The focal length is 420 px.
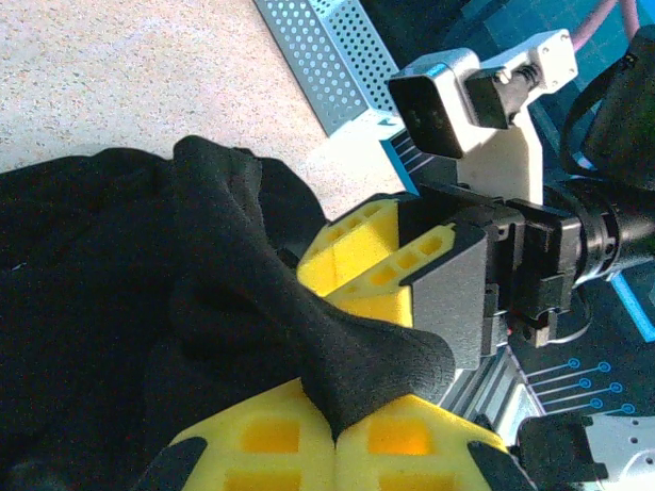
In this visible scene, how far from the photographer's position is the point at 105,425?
0.21m

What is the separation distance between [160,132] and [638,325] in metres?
0.71

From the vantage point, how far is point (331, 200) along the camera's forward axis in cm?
54.2

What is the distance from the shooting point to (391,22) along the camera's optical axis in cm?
75.5

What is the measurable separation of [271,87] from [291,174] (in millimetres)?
222

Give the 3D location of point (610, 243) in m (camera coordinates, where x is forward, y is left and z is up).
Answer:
(0.202, -0.140, 0.001)

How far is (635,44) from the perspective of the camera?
178 mm

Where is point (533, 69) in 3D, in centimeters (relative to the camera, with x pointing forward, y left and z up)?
(15.8, -8.0, 6.8)

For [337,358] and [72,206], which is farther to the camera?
[72,206]

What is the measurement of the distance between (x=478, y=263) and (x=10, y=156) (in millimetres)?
307

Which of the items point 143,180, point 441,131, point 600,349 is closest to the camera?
point 441,131

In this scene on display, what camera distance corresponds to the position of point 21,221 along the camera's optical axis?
243 millimetres

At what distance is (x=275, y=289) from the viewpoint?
0.09 metres

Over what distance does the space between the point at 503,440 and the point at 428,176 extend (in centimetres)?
45.0

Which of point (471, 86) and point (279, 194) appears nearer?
point (471, 86)

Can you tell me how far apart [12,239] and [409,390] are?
0.844 feet

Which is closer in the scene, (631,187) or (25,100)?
(631,187)

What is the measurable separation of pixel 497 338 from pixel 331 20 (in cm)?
75.2

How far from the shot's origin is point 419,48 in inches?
28.99

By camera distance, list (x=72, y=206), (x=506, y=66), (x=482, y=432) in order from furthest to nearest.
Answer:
(x=72, y=206), (x=506, y=66), (x=482, y=432)

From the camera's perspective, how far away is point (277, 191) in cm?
36.9

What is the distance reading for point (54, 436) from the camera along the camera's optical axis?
0.20m

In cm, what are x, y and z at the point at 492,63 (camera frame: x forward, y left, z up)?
(16.1, -6.5, 7.2)
